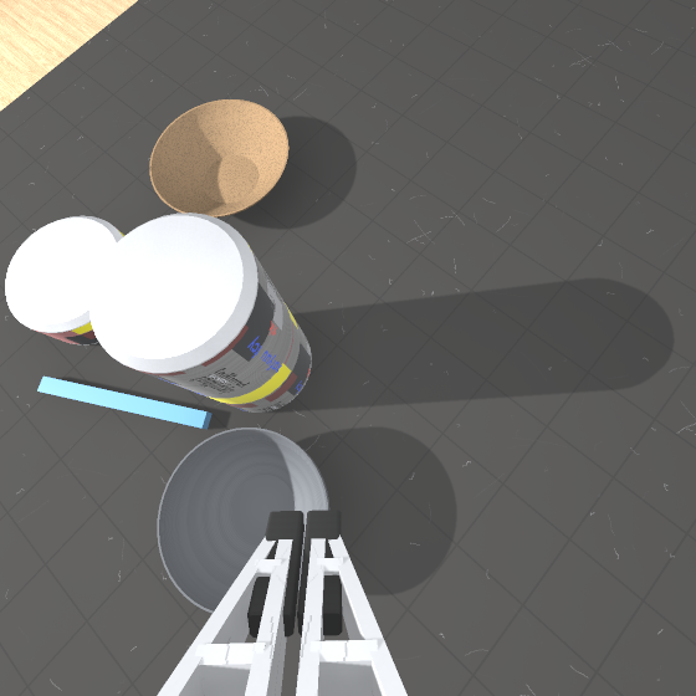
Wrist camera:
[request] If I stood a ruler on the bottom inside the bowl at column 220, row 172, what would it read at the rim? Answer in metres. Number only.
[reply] 0.024
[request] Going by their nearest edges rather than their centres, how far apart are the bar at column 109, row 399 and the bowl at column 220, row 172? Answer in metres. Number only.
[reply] 0.126
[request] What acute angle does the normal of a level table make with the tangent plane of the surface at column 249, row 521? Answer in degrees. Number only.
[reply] 90
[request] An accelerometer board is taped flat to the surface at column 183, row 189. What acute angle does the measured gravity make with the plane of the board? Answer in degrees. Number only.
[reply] 53
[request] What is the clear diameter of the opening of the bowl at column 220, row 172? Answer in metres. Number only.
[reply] 0.099
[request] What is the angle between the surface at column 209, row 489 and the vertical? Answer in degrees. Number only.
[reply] 47
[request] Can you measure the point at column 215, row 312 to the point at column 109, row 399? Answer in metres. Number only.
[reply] 0.165
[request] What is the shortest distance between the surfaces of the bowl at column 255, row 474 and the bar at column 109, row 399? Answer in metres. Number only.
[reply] 0.025
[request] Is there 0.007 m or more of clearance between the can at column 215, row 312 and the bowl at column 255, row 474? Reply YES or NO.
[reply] YES
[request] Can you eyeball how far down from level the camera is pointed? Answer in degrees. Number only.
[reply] 73
